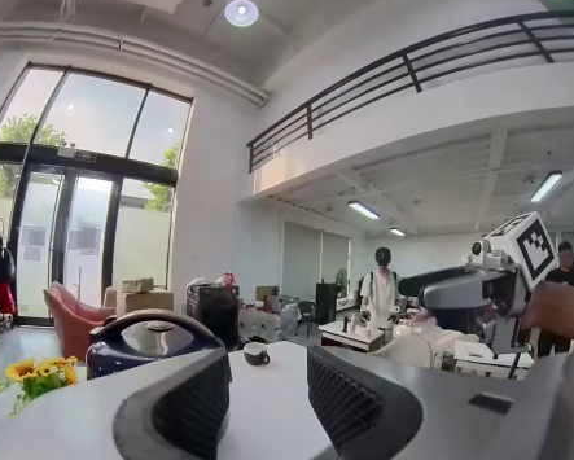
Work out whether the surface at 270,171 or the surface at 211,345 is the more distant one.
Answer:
the surface at 270,171
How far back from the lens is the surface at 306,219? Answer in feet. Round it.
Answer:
16 feet
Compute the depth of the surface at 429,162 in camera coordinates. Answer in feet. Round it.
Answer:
8 feet
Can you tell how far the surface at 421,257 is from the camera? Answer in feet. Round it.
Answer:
18 feet
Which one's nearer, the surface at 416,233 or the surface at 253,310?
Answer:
the surface at 253,310
